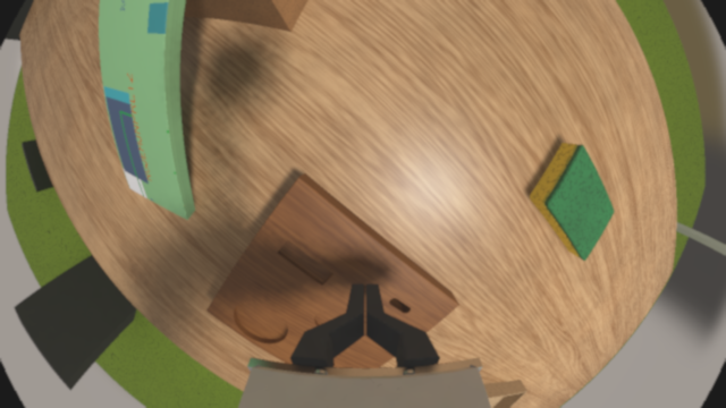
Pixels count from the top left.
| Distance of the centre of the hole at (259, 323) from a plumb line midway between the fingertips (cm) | 10 |
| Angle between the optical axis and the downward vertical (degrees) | 15 |
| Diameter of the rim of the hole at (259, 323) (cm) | 5 |
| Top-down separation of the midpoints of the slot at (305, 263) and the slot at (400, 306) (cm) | 7 |
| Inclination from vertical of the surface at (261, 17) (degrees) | 0 |
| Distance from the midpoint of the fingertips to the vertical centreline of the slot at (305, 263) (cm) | 4 |
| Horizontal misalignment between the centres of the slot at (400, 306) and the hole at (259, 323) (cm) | 11 |
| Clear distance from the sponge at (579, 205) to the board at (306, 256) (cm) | 10 |
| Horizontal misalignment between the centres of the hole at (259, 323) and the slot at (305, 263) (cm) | 7 |
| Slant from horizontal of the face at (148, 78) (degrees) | 29 |
